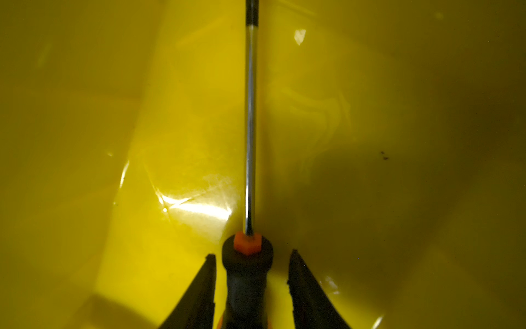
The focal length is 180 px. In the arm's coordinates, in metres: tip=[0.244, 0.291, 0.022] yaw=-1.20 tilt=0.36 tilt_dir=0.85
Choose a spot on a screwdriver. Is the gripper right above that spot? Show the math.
Screwdriver: at (247, 249)
Spot straight below the gripper: (253, 265)
Offset right in the picture ≈ -0.001 m
Offset up in the picture ≈ 0.013 m
Picture right, in the arm's axes = (cos(yaw), sin(yaw)) = (cos(-1.20), sin(-1.20)) = (0.362, -0.932)
Picture up, in the arm's axes = (-sin(yaw), cos(yaw)) = (0.932, 0.362)
Move = offset right · picture right + offset up · picture up = -0.001 · (0.362, -0.932) + 0.013 · (0.932, 0.362) = (0.012, 0.006) m
New position = tip + move = (0.244, 0.291) + (0.012, 0.006) = (0.256, 0.297) m
Length of the move = √(0.012² + 0.006²) = 0.013 m
Lined up (within 0.02 m)? 0.013 < 0.02, so yes
